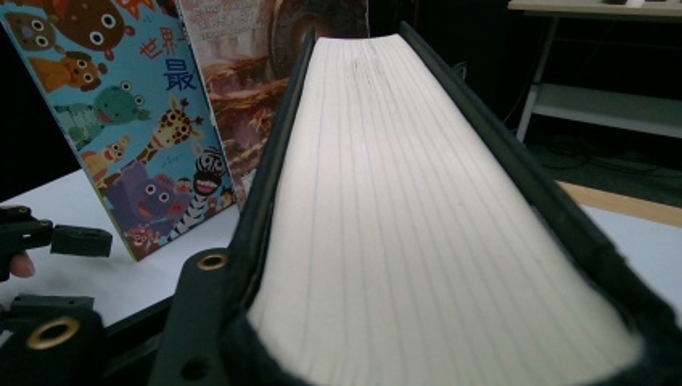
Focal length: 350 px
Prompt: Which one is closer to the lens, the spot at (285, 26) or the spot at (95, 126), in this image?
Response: the spot at (95, 126)

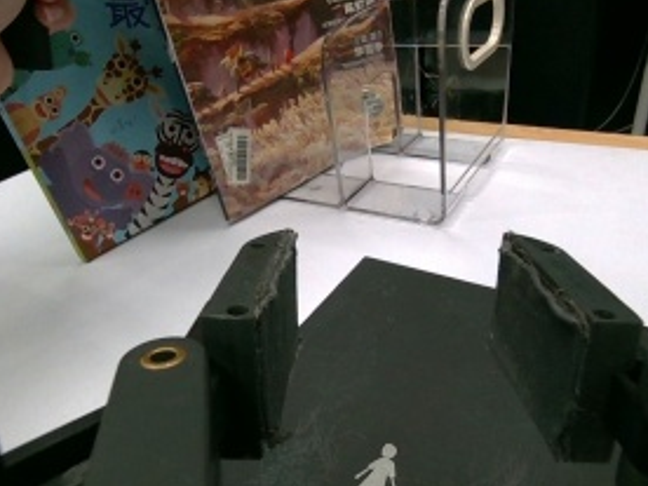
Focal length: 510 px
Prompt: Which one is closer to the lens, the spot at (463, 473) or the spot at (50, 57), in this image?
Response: the spot at (463, 473)

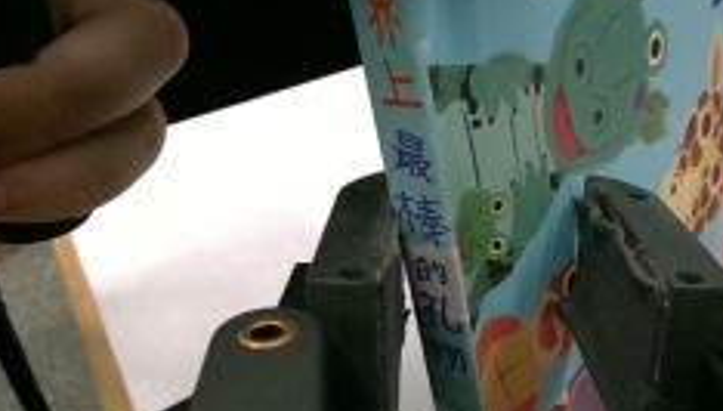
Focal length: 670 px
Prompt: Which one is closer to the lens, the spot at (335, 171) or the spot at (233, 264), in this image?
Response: the spot at (233, 264)

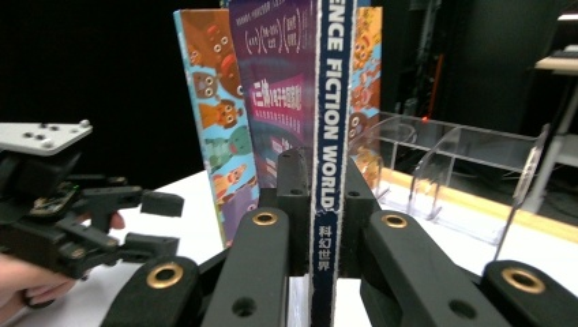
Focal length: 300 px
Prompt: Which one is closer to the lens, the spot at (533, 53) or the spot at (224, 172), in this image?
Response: the spot at (224, 172)

